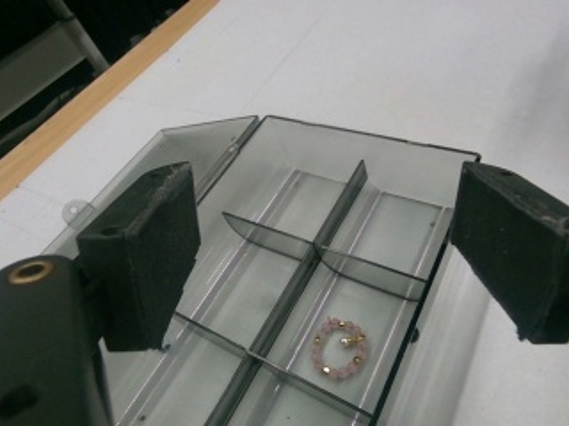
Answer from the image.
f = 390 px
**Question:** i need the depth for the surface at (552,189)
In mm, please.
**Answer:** approx. 209 millimeters

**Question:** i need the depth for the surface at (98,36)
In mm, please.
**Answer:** approx. 1624 millimeters

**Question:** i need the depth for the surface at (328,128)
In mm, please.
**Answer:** approx. 214 millimeters

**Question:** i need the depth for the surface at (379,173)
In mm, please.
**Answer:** approx. 218 millimeters

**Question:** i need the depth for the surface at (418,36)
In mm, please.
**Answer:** approx. 338 millimeters

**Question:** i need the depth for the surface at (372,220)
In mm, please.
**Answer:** approx. 222 millimeters

